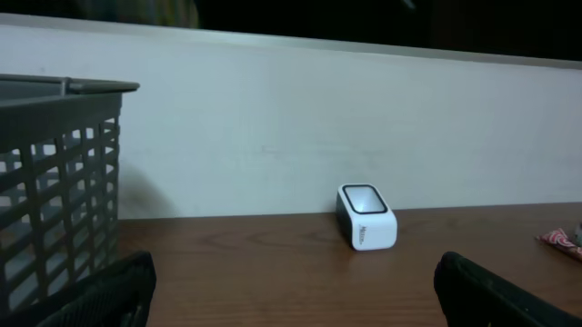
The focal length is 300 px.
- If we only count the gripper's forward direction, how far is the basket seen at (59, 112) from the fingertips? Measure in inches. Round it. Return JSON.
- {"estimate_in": 5}
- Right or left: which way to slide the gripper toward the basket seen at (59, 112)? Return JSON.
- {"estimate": "left"}
